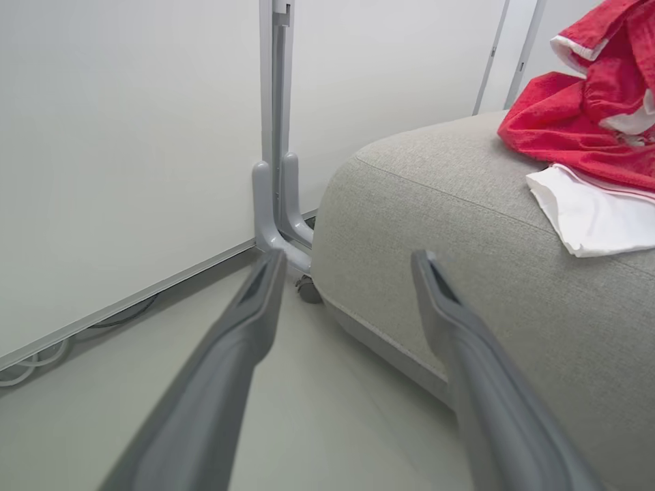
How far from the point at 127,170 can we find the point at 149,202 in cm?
5.7

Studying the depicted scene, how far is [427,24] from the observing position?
842mm

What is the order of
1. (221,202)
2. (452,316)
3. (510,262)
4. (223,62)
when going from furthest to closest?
(221,202), (223,62), (510,262), (452,316)

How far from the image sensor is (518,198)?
0.319 m

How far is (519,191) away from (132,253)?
0.530 m

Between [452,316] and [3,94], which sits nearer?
[452,316]

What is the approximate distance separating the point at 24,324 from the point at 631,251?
68.1cm

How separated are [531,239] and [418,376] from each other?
251mm

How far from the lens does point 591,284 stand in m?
0.263

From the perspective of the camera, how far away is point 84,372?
522 millimetres

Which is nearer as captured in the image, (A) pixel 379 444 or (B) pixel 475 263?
(B) pixel 475 263

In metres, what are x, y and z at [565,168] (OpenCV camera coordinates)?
(0.252, -0.082, 0.326)

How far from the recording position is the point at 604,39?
32.9 centimetres

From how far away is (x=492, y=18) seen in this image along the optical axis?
1.114 metres

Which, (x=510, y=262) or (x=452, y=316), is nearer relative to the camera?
(x=452, y=316)

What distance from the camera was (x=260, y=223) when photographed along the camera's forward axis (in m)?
0.696

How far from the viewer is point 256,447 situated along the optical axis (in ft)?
1.450

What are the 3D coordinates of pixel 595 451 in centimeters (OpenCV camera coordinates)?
(25.3, 19.8, 29.0)

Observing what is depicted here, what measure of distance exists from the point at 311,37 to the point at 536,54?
1031 mm

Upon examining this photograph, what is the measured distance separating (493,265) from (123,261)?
19.85 inches

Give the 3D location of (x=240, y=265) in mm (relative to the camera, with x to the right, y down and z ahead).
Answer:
(-191, 44, 761)

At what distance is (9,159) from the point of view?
0.367 m

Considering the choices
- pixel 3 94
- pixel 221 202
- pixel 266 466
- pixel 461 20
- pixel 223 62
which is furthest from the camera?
pixel 461 20
